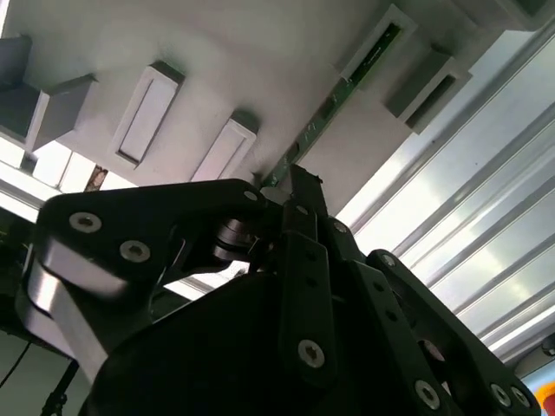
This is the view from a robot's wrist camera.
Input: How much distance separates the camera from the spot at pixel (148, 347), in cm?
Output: 6.1 cm.
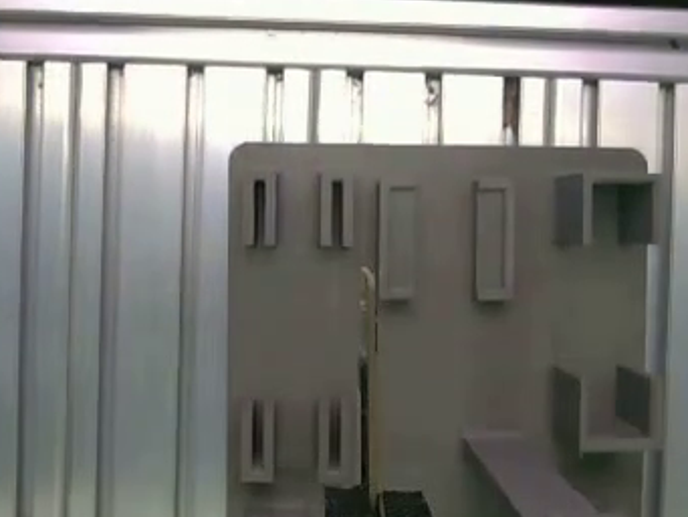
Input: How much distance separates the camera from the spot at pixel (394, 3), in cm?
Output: 39.6 cm.
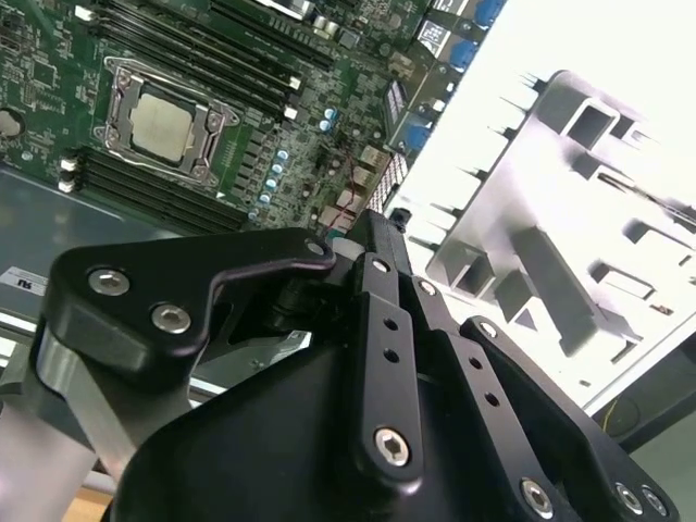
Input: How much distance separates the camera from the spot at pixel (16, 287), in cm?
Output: 27.3 cm.
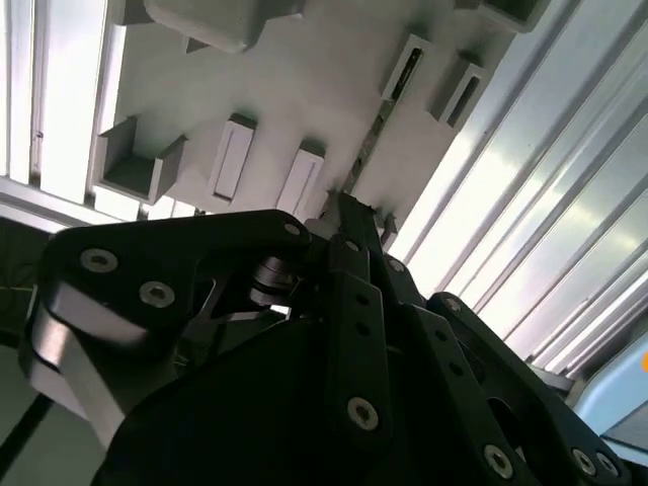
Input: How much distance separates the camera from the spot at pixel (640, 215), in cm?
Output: 28.8 cm.
